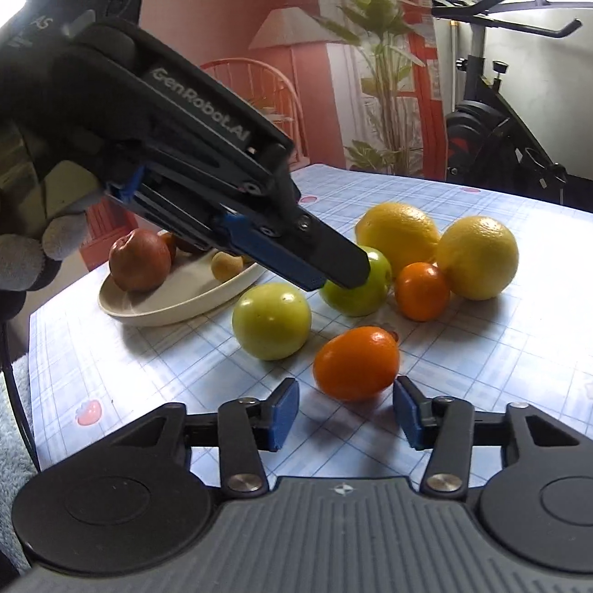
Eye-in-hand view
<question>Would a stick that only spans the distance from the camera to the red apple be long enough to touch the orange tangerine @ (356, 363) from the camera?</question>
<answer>yes</answer>
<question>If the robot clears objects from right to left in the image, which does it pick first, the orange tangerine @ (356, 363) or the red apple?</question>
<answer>the orange tangerine</answer>
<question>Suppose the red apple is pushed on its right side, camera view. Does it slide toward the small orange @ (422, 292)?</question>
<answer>no</answer>
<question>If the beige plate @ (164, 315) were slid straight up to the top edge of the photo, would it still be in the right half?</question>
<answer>no</answer>
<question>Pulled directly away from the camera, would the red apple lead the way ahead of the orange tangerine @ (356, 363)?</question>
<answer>yes</answer>
